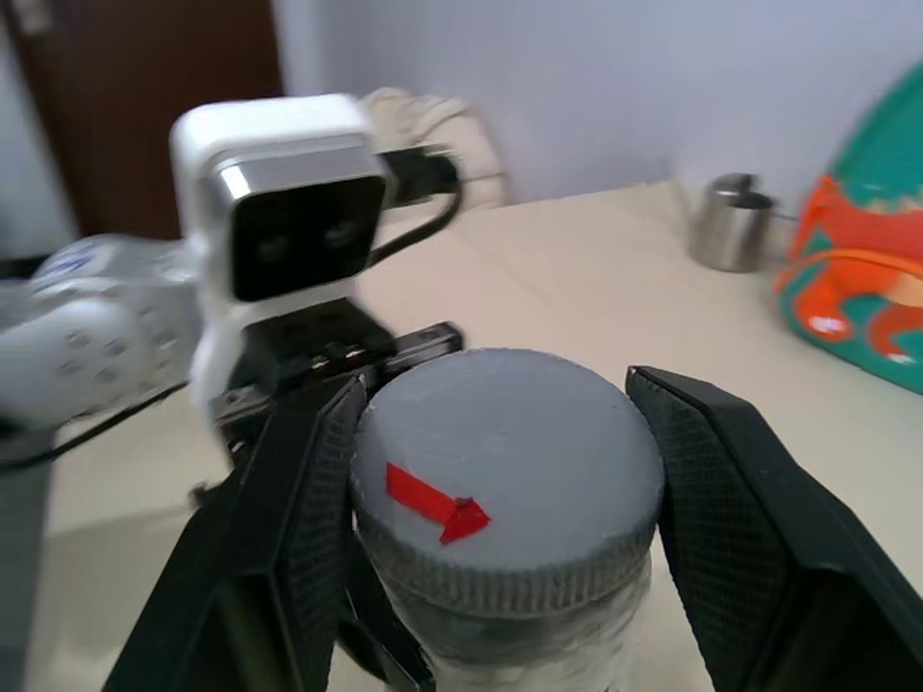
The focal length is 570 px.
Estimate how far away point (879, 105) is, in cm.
43.0
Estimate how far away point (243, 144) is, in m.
0.127
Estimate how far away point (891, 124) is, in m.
0.422
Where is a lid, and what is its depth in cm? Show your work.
Pixel: (505, 463)
Edges: (352, 476), (660, 488)
Apparent size = √((660 − 352)² + (488 − 476)²) = 308 px
Physical size ≈ 4.4 cm
Depth = focal length × physical size / apparent size = 570 × 4.4 / 308 = 8.1 cm
